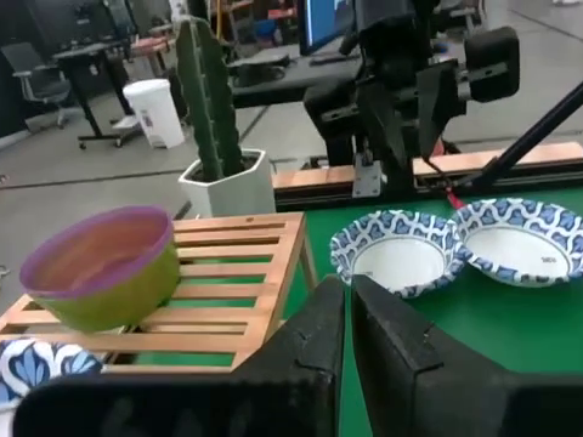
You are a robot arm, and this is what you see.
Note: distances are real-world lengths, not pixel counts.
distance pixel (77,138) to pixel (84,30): 121.6 cm
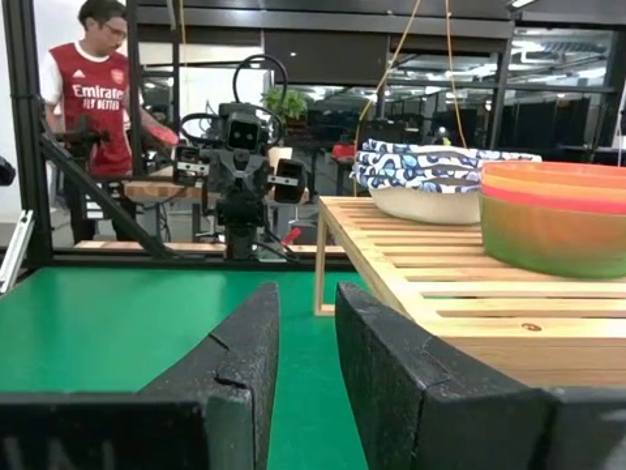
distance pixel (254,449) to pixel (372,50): 338.5 cm
